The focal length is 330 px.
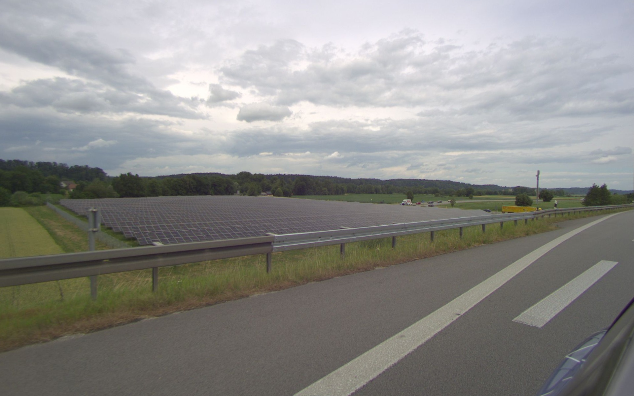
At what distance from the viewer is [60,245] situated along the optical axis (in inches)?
2145

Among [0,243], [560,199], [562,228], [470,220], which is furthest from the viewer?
[0,243]

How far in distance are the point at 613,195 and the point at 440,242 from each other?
3454 inches

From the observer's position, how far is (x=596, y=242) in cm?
1062

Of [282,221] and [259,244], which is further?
[282,221]

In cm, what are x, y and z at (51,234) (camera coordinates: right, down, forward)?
(-5334, 795, 6698)

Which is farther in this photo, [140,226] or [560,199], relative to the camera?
[140,226]

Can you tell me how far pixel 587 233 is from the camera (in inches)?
522

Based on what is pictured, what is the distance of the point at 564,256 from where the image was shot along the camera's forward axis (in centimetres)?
809

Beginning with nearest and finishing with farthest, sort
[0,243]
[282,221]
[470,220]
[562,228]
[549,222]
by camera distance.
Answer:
[470,220] < [562,228] < [549,222] < [0,243] < [282,221]

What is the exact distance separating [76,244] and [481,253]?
66.4 metres

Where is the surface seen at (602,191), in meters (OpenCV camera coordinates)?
(64.95, -0.63, 73.55)

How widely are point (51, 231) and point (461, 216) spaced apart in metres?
85.2

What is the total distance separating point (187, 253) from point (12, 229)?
154 ft

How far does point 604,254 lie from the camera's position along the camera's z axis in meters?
8.51

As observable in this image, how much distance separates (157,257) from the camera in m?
47.8

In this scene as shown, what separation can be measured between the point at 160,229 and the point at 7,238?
26447 mm

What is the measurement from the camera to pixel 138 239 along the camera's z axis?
179ft

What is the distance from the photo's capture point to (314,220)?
73.9m

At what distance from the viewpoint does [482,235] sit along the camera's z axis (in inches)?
463

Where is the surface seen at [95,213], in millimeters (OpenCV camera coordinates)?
(-3132, 262, 4729)

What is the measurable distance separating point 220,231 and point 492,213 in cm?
5134

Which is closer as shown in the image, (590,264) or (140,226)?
(590,264)
